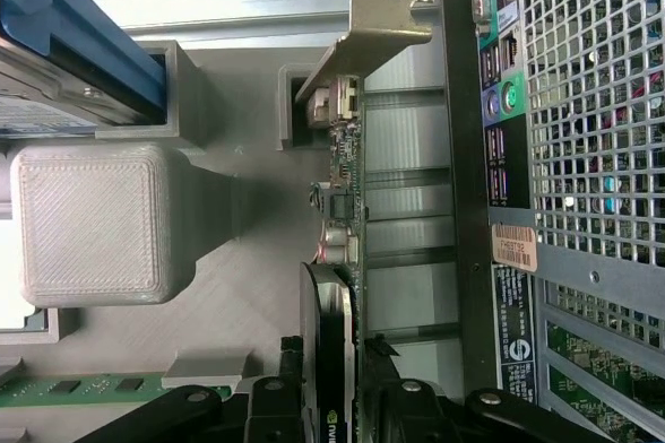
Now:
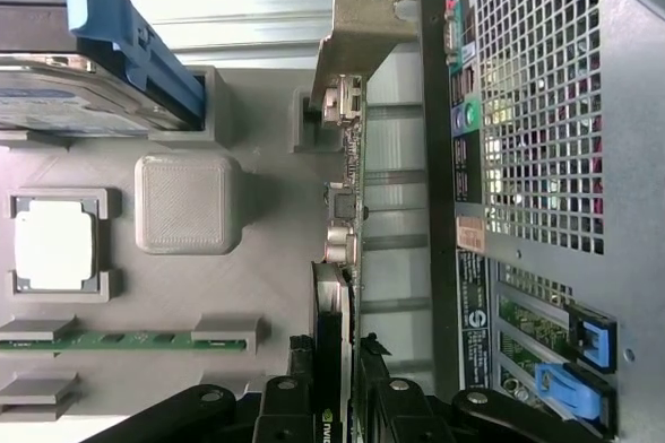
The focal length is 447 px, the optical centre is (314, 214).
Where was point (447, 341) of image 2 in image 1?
[482, 379]
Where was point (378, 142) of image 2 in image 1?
[390, 137]
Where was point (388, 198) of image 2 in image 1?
[404, 204]
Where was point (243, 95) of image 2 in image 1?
[222, 81]
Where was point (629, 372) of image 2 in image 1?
out of view
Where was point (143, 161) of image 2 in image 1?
[20, 158]
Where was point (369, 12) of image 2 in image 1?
moved
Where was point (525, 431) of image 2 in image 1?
on the gripper
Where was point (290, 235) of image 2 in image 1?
[284, 252]
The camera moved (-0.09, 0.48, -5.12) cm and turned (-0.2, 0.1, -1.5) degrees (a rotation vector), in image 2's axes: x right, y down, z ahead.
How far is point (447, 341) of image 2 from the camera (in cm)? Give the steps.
Match in image 1: (482, 379)
Lens distortion: small
With the camera's turn undone = (482, 379) rotated by (0.2, -0.1, 1.5) degrees = (477, 381)
Parallax in y = 381 − 341 = 40 px
Pixels from centre = 381 − 214 = 167 px
Depth = (focal length × move down − pixels from centre × move ahead) / parallax = (447 × 0.48 − 167 × (-5.12)) / 40 = (214.56 − (-855.04)) / 40 = 1069.6 / 40 = 26.7 cm
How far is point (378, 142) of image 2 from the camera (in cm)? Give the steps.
Match in image 1: (390, 137)
Lens distortion: small
With the camera's turn undone = (390, 137) rotated by (0.2, -0.1, 1.5) degrees = (391, 137)
Parallax in x = 391 − 378 = 13 px
Pixels from centre = 391 − 314 = 77 px
Depth = (focal length × move right − pixels from centre × move ahead) / parallax = (447 × (-0.09) − 77 × (-5.12)) / 13 = (-40.23 − (-394.24)) / 13 = 354.01 / 13 = 27.2 cm
